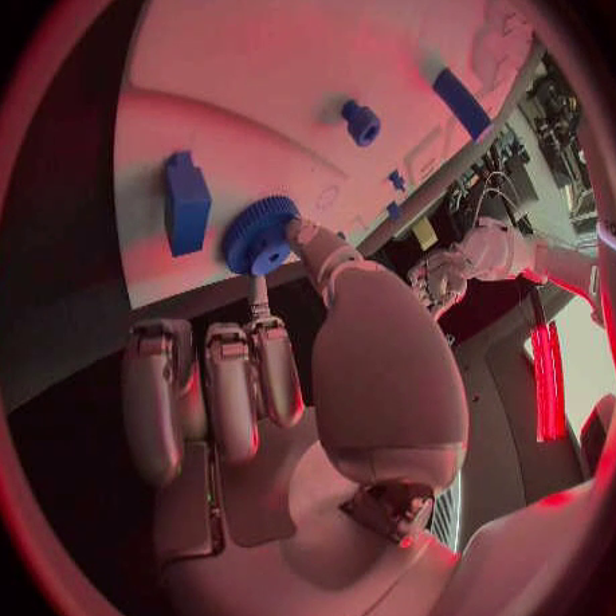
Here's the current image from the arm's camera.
1. Please tell me the depth of the point at (352, 128) as seen from the camera.
[a] 34 millimeters
[b] 11 millimeters
[c] 19 millimeters
[d] 61 millimeters
[d]
2. Please tell me the depth of the point at (157, 302) as seen from the camera.
[a] 39 millimeters
[b] 111 millimeters
[c] 66 millimeters
[b]
3. Please tell me the depth of the point at (235, 219) as seen from the camera.
[a] 143 millimeters
[b] 100 millimeters
[c] 70 millimeters
[b]
4. Please tell me the depth of the point at (342, 183) as seen from the camera.
[a] 139 millimeters
[b] 301 millimeters
[a]
